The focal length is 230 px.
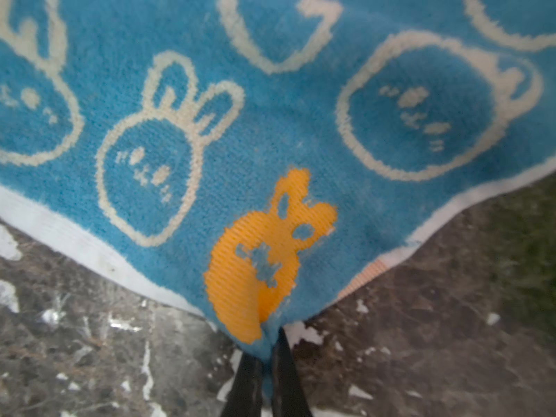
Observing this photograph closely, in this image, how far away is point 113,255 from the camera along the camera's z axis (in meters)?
0.087

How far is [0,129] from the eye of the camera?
7.7cm

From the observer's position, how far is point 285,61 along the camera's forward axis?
7.6cm

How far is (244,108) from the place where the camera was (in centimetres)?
7.9

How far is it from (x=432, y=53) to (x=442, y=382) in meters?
0.118

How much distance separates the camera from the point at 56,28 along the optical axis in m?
0.072

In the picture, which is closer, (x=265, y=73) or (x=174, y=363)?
(x=265, y=73)

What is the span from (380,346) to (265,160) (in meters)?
0.085

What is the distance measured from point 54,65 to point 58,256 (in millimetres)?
69

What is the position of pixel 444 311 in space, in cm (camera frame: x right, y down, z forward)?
(6.7, 3.9, 9.8)

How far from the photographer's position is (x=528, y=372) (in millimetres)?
101

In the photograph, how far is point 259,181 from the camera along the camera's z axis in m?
0.081

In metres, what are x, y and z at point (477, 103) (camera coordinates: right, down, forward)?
(0.064, -0.032, 0.080)

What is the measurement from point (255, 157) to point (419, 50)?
0.200 ft

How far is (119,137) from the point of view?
79 millimetres

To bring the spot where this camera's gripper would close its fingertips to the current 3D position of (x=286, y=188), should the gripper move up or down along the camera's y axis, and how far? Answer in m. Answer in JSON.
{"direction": "up", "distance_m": 0.057}

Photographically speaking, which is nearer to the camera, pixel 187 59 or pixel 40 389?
pixel 187 59

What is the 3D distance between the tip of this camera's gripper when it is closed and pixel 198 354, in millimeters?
29

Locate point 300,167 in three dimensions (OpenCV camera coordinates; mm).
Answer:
(7, -13, 82)

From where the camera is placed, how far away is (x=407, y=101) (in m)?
0.080

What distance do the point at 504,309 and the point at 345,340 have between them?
0.064m

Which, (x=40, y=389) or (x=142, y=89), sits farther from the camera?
(x=40, y=389)

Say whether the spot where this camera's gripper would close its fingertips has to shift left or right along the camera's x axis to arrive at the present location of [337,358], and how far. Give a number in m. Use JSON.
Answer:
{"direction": "right", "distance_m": 0.031}

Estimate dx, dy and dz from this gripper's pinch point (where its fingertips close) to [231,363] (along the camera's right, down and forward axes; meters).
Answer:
(-0.013, 0.011, 0.005)

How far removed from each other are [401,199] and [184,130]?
0.263 ft
